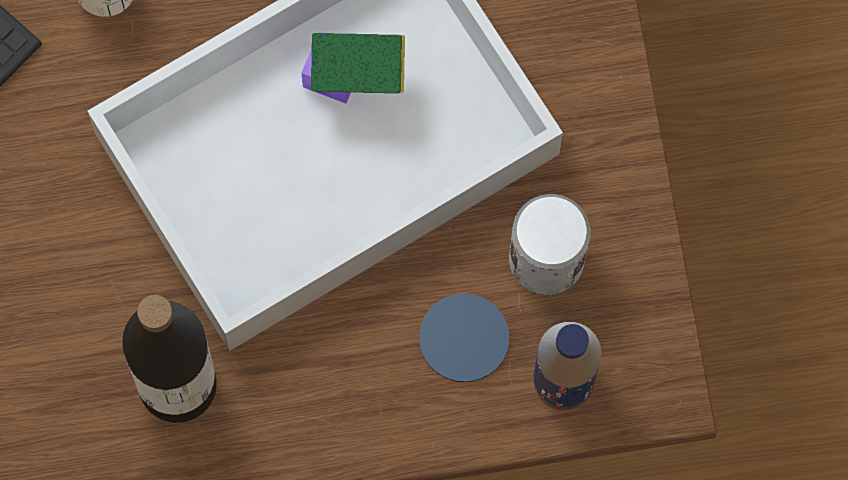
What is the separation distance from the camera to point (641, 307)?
3135 millimetres

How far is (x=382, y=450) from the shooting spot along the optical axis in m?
3.097

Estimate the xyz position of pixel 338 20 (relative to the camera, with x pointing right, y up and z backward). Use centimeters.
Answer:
(-8.5, 21.9, -320.6)

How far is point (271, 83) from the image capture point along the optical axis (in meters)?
3.188

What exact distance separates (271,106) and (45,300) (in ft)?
0.967

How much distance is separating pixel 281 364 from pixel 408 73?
0.321 metres

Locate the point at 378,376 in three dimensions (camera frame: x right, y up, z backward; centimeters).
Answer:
(-4.4, -13.3, -311.6)

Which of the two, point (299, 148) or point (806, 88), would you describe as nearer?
point (299, 148)

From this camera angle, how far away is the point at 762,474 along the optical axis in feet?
12.787

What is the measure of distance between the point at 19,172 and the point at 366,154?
0.343 m

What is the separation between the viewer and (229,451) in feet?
10.156

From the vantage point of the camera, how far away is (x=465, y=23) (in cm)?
318.6

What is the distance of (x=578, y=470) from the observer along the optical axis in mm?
3897

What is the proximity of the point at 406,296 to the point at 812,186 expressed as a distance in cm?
99.8

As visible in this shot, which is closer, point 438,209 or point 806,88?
point 438,209

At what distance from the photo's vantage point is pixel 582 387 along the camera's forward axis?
3022mm

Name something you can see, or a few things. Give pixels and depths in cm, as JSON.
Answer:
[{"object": "sponge", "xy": [357, 63], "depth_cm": 310.1}]

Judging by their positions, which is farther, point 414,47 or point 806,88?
point 806,88
